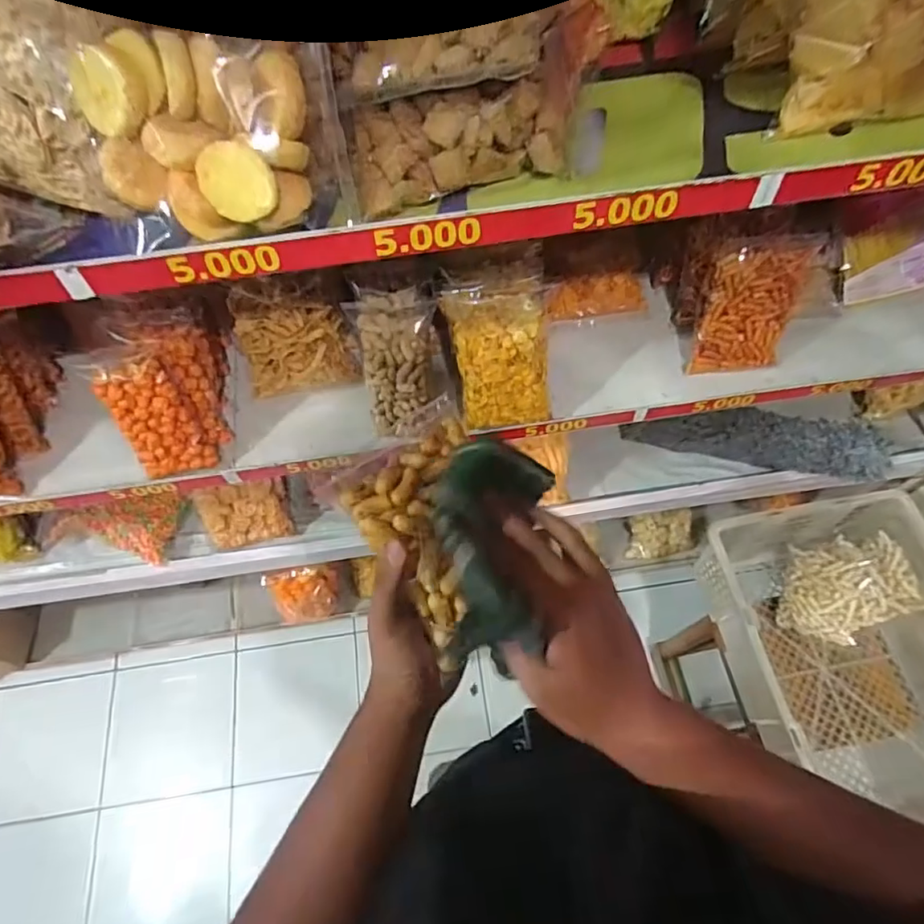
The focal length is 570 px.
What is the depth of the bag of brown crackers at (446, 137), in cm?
40.8
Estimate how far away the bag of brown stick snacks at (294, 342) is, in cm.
66.5
